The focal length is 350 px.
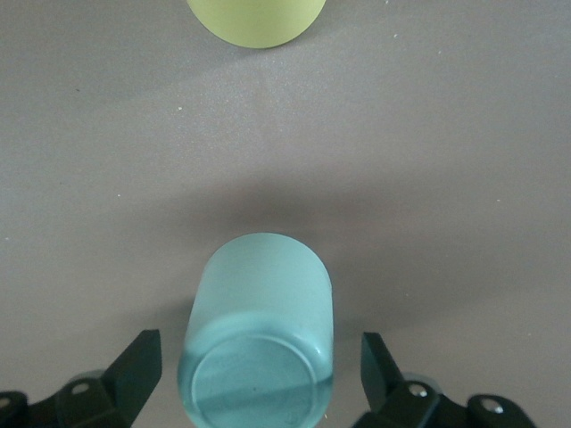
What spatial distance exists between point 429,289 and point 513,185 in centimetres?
7.5

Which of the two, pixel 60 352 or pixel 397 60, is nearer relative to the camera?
pixel 397 60

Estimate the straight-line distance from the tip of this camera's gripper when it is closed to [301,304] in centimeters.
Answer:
4.4

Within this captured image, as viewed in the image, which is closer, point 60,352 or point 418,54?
point 418,54

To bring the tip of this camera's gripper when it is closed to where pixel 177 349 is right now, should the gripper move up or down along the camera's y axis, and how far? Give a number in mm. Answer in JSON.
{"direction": "down", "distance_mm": 21}

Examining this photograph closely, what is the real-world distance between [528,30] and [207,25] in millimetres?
165

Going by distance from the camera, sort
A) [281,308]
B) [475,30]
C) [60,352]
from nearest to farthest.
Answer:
1. [281,308]
2. [475,30]
3. [60,352]

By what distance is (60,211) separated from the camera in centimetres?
18.8

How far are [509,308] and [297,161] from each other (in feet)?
0.506

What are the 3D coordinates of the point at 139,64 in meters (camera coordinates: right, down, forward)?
(-0.076, -0.077, 0.176)

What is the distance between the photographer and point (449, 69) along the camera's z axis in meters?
0.180

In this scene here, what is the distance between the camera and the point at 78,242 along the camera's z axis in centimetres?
19.2

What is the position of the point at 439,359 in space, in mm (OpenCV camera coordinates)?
(93, 88, 210)

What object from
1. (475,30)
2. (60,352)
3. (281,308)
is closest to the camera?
(281,308)

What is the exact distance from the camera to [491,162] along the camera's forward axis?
189 mm

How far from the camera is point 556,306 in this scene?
20.5 cm

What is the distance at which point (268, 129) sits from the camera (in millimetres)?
183

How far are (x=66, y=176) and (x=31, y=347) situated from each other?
0.105 meters

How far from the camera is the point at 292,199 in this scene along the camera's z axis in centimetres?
19.0

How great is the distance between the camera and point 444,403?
4.09 inches

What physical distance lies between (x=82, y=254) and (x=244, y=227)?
9.3cm

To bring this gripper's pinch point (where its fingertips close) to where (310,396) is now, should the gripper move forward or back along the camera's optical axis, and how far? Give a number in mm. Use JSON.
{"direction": "back", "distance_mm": 44}

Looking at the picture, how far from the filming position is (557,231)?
19.7cm

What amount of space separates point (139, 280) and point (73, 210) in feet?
0.172

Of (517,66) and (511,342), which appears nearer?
(517,66)

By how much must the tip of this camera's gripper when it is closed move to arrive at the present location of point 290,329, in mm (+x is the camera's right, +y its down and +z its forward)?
(12, -21, -46)

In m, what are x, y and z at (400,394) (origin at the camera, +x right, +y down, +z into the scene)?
(0.034, 0.054, 0.104)
